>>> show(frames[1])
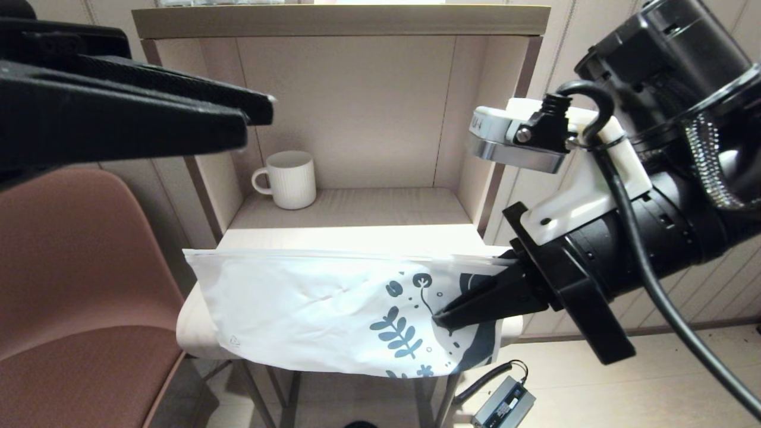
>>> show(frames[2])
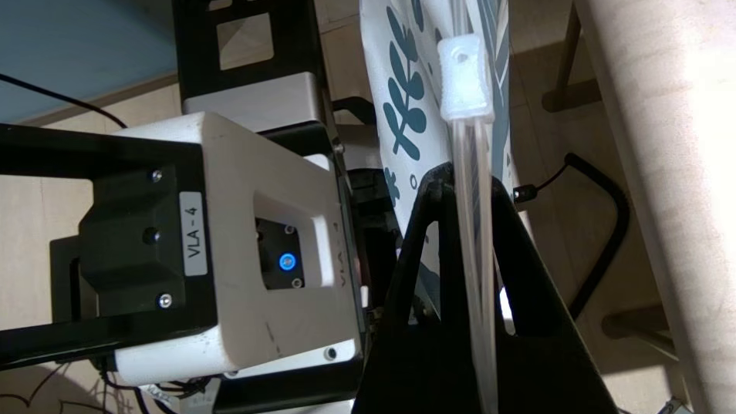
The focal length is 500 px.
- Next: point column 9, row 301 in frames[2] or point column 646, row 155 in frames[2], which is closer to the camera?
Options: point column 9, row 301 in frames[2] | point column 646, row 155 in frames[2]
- point column 646, row 155 in frames[2]
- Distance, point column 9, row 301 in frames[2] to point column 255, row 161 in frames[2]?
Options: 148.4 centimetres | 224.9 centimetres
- 148.4 centimetres
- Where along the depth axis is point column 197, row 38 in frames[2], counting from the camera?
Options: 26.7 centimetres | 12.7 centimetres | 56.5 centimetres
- 56.5 centimetres
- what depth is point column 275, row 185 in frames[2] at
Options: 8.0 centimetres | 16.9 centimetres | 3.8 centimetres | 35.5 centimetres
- 35.5 centimetres
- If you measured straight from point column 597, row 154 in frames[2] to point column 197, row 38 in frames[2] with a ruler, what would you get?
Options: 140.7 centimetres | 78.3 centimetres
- 78.3 centimetres
